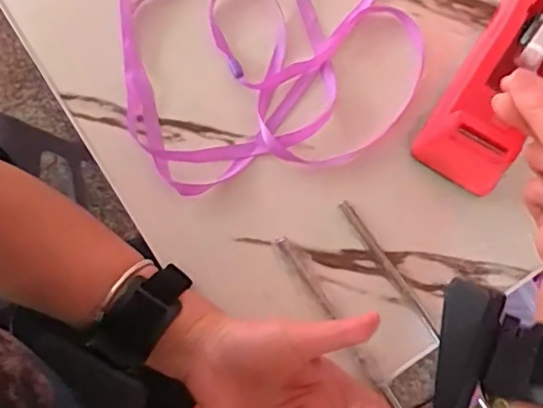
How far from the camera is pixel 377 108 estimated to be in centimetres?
39.7

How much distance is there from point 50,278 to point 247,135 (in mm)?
162

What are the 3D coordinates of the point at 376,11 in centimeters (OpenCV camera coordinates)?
(7.9, -14.6, 41.0)

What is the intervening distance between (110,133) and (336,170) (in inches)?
6.57

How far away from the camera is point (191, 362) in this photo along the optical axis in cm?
33.6

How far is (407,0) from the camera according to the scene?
0.416m

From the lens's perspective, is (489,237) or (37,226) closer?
(37,226)

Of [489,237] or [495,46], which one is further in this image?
[489,237]

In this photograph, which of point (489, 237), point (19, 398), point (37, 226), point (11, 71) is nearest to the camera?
point (19, 398)

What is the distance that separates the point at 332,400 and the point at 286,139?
17.4 cm

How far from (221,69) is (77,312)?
0.195m

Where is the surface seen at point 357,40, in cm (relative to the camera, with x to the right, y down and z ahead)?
(6.4, -12.3, 40.7)

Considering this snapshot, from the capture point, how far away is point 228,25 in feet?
1.355

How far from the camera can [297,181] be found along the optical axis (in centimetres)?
38.5

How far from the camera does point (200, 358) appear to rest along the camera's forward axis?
0.333m

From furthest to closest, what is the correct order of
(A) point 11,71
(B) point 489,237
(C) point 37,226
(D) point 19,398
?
(A) point 11,71 → (B) point 489,237 → (C) point 37,226 → (D) point 19,398

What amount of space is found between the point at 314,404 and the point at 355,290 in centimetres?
7.9

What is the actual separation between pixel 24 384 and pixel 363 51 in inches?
12.12

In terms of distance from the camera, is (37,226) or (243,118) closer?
(37,226)

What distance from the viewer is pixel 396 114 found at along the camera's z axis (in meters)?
0.394

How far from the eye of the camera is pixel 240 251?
1.252 feet

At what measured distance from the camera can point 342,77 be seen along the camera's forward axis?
40.5 centimetres

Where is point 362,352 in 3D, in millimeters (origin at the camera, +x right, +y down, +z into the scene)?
(59, 96, 360)
